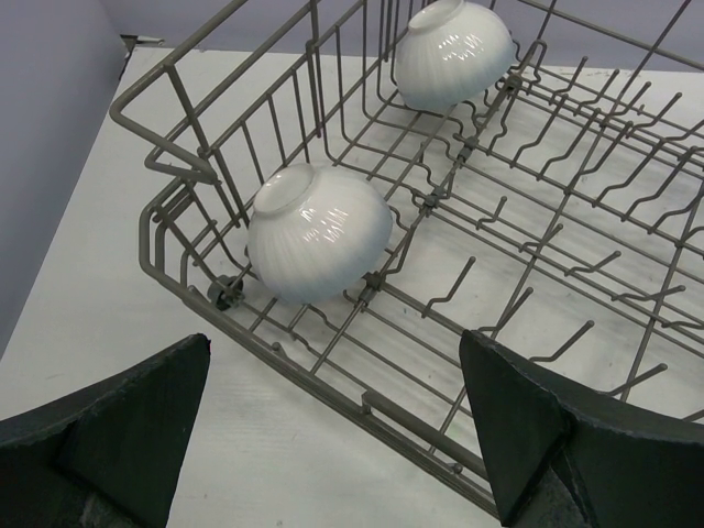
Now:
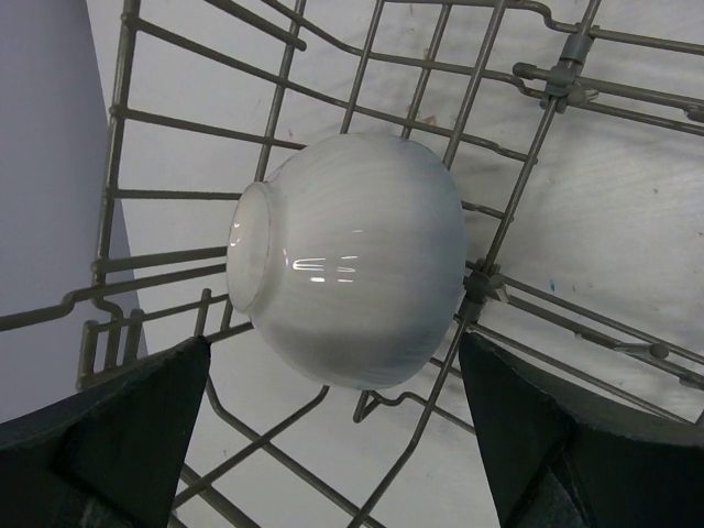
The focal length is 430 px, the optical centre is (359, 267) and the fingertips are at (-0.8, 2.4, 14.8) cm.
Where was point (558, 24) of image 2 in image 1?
[431, 182]
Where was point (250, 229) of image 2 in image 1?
[286, 182]
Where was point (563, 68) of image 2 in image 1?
[432, 196]
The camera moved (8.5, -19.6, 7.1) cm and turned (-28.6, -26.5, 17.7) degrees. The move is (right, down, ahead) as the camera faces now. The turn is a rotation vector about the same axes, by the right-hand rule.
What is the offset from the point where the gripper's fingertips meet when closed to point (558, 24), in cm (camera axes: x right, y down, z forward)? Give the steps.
In image 1: (431, 182)
Lens distortion: small
Without the rotation = (431, 182) rotated by (28.6, 26.5, -17.7) degrees = (645, -230)
Disparity in y = -230 − 24 = -254 px
Pixels from centre = -230 − 267 = -497 px
Depth = (focal length × move down − pixels from centre × move ahead) ÷ disparity = (430 × (-19.6) − (-497) × 7.1) ÷ (-254) = (-8428 − (-3528.7)) ÷ (-254) = -4899.3 ÷ (-254) = 19.3 cm
Right of the camera ≈ 9.1 cm
Down from the camera ≈ -11.1 cm
Offset = (right, down, depth) − fingertips = (9.1, -11.1, 19.3) − (-0.8, 2.4, 14.8) = (9.9, -13.5, 4.5) cm
Between the fingers? no
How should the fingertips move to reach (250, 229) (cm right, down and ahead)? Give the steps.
In image 1: (286, 182)
Lens distortion: small
Without the rotation = (286, 182) rotated by (28.6, 26.5, -17.7) degrees = (427, -93)
Disparity in y = -93 − 229 = -322 px
Pixels from centre = -93 − 267 = -360 px
Depth = (focal length × move down − pixels from centre × move ahead) ÷ disparity = (430 × (-19.6) − (-360) × 7.1) ÷ (-322) = (-8428 − (-2556)) ÷ (-322) = -5872 ÷ (-322) = 18.2 cm
Right of the camera = (x − centre x) × depth ÷ focal length = (250 − 359) × 18.2 ÷ 430 = -4.6 cm
Down from the camera = (y − centre y) × depth ÷ focal length = (229 − 267) × 18.2 ÷ 430 = -1.6 cm
Offset = (right, down, depth) − fingertips = (-4.6, -1.6, 18.2) − (-0.8, 2.4, 14.8) = (-3.8, -4.0, 3.4) cm
Between the fingers? no
